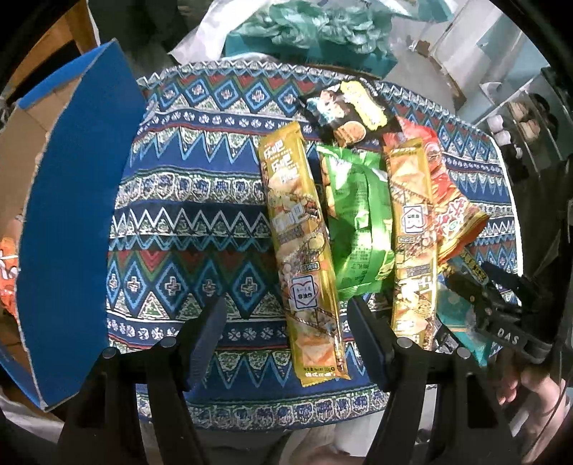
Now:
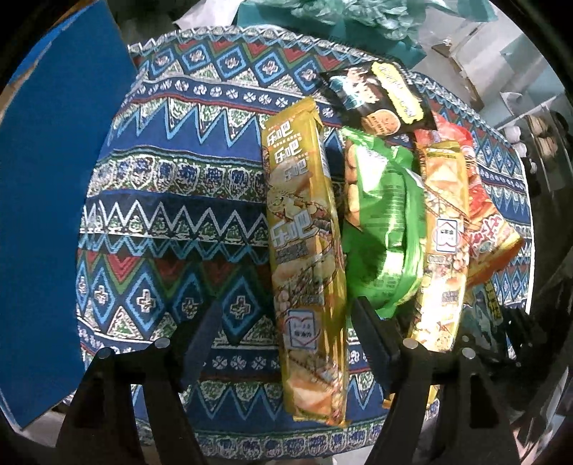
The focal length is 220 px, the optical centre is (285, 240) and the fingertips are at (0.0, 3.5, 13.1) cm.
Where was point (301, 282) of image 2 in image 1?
[300, 255]
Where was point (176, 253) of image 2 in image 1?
[196, 246]
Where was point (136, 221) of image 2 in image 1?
[163, 224]
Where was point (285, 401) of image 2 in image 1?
[294, 363]
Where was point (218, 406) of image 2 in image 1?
[234, 376]
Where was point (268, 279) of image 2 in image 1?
[270, 262]
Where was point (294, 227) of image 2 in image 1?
[292, 216]
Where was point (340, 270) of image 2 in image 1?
[327, 246]
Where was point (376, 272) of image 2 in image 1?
[351, 248]
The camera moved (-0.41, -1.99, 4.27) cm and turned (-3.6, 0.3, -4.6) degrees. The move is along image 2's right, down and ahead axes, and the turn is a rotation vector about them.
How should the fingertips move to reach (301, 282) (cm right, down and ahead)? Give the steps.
Same point in image 1: (300, 255)
Lens distortion: small
Without the rotation = (300, 255) rotated by (3.6, -0.3, 4.6) degrees = (298, 242)
Parallax in y = 242 − 282 = -40 px
Pixels from centre = 242 − 240 = 2 px
Depth = (focal length × move down − pixels from centre × move ahead) / parallax = (220 × (-1.99) − 2 × 4.27) / (-40) = (-437.8 − 8.54) / (-40) = -446.34 / (-40) = 11.2 cm
Right of the camera = (x − centre x) × depth / focal length = (301 − 285) × 11.2 / 220 = 0.8 cm
Down from the camera = (y − centre y) × depth / focal length = (282 − 240) × 11.2 / 220 = 2.1 cm
Offset = (right, down, depth) − fingertips = (0.8, 2.1, 11.2) − (0.0, 3.5, 13.1) = (0.8, -1.4, -1.9) cm
Between the fingers? maybe
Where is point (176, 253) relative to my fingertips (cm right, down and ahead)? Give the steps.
Same point in image 1: (196, 246)
Lens distortion: small
Without the rotation = (196, 246) rotated by (3.6, -0.3, 4.6) degrees = (195, 225)
Parallax in y = 225 − 253 = -28 px
Pixels from centre = 225 − 240 = -15 px
Depth = (focal length × move down − pixels from centre × move ahead) / parallax = (220 × (-1.99) − (-15) × 4.27) / (-28) = (-437.8 − (-64.05)) / (-28) = -373.75 / (-28) = 13.3 cm
Right of the camera ≈ -7.2 cm
Down from the camera ≈ 0.9 cm
Offset = (right, down, depth) − fingertips = (-7.2, 0.9, 13.3) − (0.0, 3.5, 13.1) = (-7.2, -2.6, 0.2) cm
Between the fingers? no
